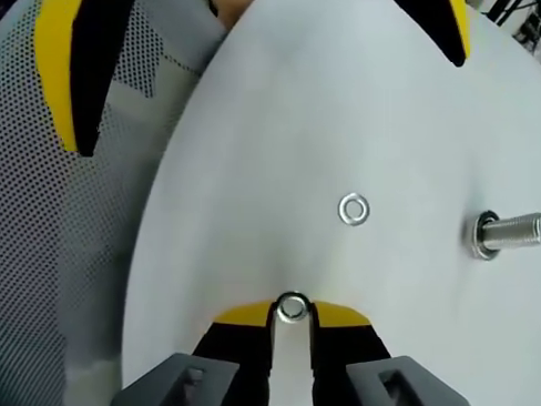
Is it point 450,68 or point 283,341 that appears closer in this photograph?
point 283,341

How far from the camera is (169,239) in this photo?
0.461ft

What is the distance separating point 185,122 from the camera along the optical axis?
0.509 ft

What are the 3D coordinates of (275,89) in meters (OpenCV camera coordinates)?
(0.003, -0.081, 0.154)

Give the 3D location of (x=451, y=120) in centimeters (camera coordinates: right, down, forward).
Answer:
(14.7, -6.8, 14.1)

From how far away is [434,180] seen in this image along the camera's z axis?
0.441 ft

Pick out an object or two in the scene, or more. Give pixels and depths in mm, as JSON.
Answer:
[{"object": "washer", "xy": [294, 306], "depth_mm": 127}]

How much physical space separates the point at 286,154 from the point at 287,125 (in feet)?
0.068

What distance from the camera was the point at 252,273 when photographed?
5.24 inches

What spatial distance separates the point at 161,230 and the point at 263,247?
2.68 inches

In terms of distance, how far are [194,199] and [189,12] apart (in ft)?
0.514

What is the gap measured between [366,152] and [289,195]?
0.189 feet

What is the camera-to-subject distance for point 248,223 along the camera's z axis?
13.8 centimetres

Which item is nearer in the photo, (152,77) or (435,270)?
(435,270)

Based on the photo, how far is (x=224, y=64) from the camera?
0.162 metres

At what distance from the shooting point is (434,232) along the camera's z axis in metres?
0.128

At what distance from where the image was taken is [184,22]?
142mm
